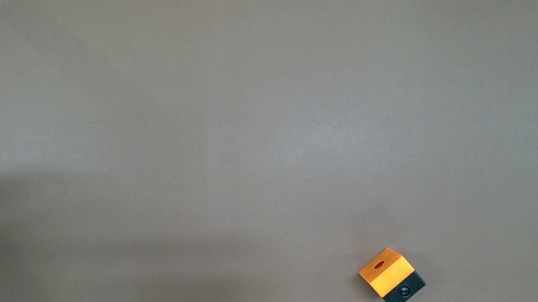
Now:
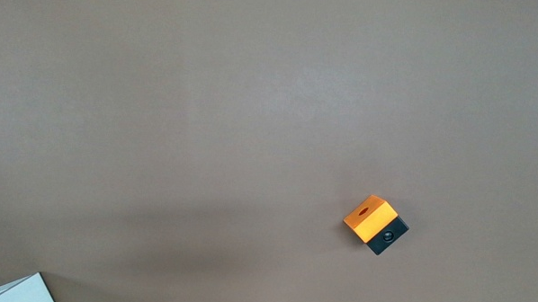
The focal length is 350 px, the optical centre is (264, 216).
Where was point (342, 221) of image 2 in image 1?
[357, 274]
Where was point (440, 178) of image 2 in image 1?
[456, 233]
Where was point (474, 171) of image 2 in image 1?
[490, 226]
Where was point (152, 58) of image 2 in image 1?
[177, 114]
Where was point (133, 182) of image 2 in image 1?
[152, 230]
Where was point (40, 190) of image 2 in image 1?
[62, 234]
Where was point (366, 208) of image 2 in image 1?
[382, 262]
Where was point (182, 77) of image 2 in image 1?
[204, 132]
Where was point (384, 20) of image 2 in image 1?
[398, 83]
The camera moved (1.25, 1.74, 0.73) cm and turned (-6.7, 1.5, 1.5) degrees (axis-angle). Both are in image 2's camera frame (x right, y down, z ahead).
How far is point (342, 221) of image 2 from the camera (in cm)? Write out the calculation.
Same point in image 1: (357, 274)
Lens distortion: small
Corrected for the turn = (357, 274) rotated by (6.7, -1.5, -1.5) degrees = (347, 230)
Disparity in y = 230 - 221 = 9 px, too small to triangulate
Depth ~ 65.3 cm
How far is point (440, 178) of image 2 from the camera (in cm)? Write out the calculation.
Same point in image 1: (456, 233)
Lens distortion: small
Corrected for the turn = (456, 233) rotated by (6.7, -1.5, -1.5) degrees = (444, 187)
Disparity in y = 187 - 178 = 9 px, too small to triangulate
Depth ~ 63.8 cm
